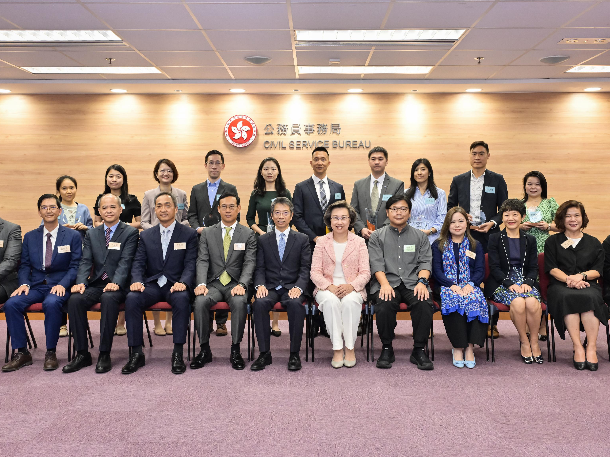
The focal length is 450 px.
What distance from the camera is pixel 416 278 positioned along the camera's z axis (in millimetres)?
4131

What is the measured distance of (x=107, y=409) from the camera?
3.04 metres

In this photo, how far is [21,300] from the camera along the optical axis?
4.00 metres

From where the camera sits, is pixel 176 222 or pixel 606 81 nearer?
pixel 176 222

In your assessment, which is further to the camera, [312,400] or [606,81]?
[606,81]

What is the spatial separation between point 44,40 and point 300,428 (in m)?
4.78

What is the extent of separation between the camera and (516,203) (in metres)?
4.19

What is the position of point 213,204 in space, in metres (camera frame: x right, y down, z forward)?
(-1.04, -0.28, 5.03)

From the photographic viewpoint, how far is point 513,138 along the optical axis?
6.74 m

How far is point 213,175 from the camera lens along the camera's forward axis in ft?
16.6

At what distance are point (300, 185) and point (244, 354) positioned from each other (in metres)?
1.83

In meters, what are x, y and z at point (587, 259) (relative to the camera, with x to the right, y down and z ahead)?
(2.61, 0.29, 4.14)

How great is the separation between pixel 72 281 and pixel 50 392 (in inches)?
44.0

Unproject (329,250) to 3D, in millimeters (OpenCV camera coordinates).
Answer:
(227, 201, 4165)

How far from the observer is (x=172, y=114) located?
677cm

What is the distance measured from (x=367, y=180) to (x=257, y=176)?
1198 mm

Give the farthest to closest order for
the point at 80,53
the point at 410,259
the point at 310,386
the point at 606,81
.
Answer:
the point at 606,81 → the point at 80,53 → the point at 410,259 → the point at 310,386

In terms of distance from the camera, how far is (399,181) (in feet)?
15.6

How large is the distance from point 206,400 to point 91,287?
1.78 m

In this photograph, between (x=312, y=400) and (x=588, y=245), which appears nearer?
(x=312, y=400)

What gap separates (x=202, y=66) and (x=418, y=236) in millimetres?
3536

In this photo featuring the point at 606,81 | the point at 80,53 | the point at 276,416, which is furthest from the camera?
the point at 606,81

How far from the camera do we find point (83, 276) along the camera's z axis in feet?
13.5
